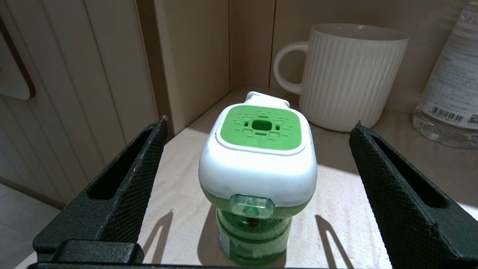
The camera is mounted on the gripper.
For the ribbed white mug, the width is 0.116 metres.
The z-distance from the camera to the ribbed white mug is 0.215 metres.
